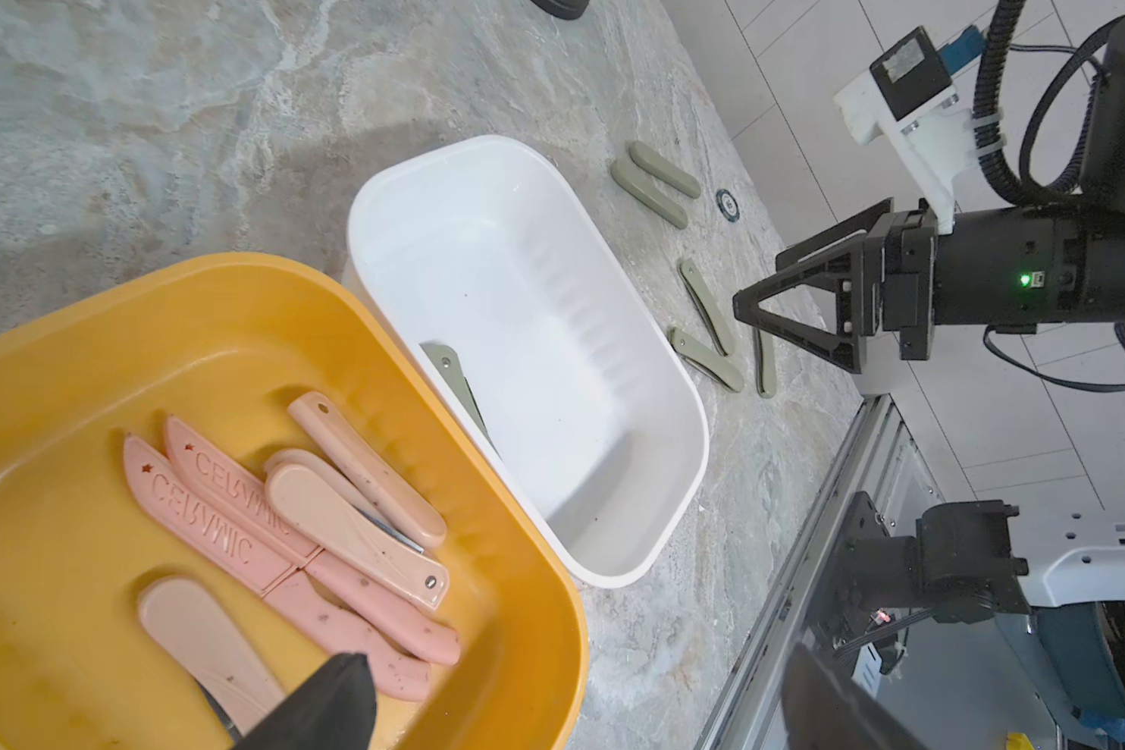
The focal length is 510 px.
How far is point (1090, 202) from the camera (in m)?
0.232
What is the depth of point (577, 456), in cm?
35.0
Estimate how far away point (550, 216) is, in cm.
34.5
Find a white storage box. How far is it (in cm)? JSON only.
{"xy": [483, 265], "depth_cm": 34.6}
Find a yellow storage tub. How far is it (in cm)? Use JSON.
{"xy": [18, 545], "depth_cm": 18.3}
